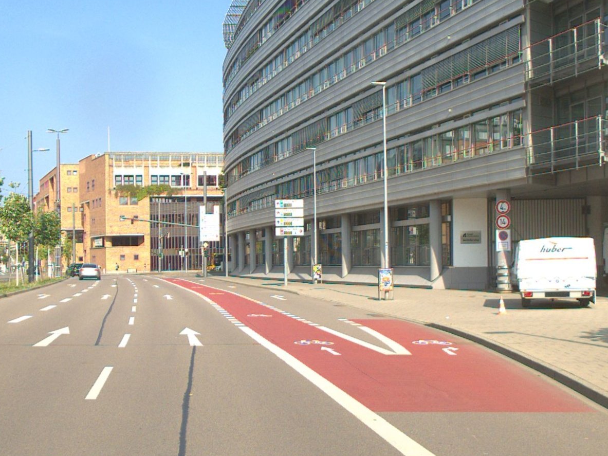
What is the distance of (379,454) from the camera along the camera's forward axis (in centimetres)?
680

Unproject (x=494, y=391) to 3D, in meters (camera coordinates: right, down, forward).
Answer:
(2.36, 1.93, 10.38)

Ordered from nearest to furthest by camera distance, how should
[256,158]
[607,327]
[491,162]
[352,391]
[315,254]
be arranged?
[352,391] → [607,327] → [491,162] → [315,254] → [256,158]

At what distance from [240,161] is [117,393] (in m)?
69.3

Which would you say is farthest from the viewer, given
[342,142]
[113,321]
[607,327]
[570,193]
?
[342,142]

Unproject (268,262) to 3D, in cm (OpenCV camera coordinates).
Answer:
(-301, 283, 7052)

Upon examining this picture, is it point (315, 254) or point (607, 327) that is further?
point (315, 254)

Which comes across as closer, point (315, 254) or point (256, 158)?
point (315, 254)

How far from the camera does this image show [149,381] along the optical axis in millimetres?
10844

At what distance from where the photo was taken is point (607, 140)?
31.9 meters

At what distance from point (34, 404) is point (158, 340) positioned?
8122mm

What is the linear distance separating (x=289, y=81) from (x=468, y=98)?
26.3 m

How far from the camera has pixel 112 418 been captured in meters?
8.20

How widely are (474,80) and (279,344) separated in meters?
24.2

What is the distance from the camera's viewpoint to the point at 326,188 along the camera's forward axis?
55.2 m

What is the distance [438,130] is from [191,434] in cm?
3466

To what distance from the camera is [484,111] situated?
36884 mm

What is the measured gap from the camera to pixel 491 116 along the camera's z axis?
121ft

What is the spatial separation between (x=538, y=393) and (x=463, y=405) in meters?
1.50

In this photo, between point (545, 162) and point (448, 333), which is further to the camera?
point (545, 162)

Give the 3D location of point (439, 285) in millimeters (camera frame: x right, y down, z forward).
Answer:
(6748, 2735, 41977)

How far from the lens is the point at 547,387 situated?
10.8m

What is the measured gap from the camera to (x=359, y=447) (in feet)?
23.0
